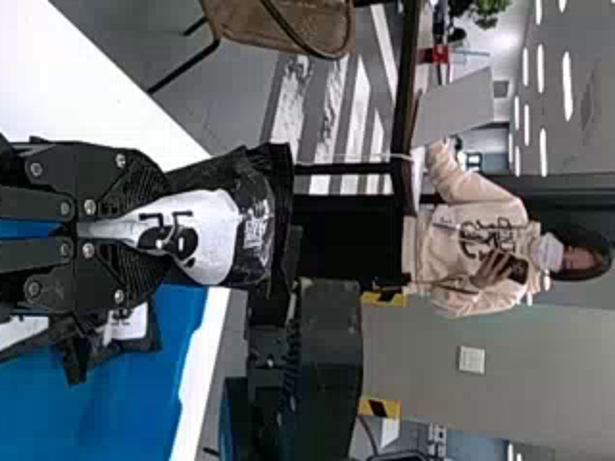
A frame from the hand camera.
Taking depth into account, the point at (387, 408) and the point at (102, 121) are 2.35 m apart.
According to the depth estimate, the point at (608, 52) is 4.83 m from the camera.
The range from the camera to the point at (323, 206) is 1.97 m.
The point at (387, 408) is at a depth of 2.39 m.
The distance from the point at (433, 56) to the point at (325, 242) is 0.90 m.
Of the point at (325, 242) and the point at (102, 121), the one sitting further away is the point at (325, 242).
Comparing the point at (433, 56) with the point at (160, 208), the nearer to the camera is the point at (160, 208).
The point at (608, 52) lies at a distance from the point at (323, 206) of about 4.87 m.
